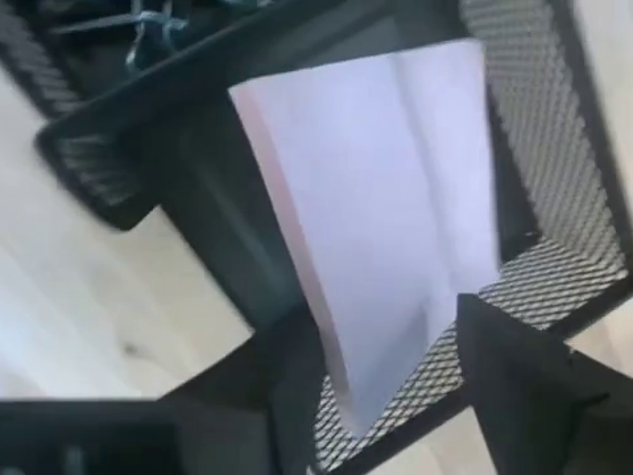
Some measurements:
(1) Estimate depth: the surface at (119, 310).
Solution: 14.1 centimeters
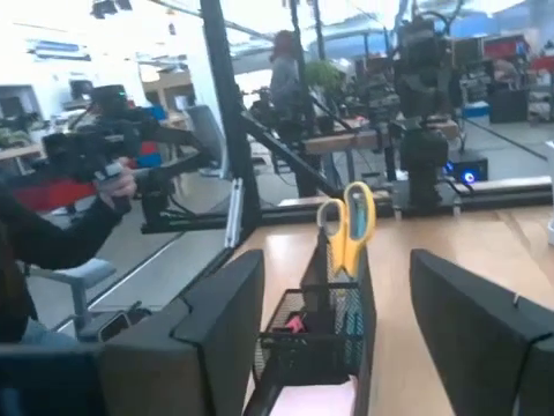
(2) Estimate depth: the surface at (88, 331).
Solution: 39.5 centimeters
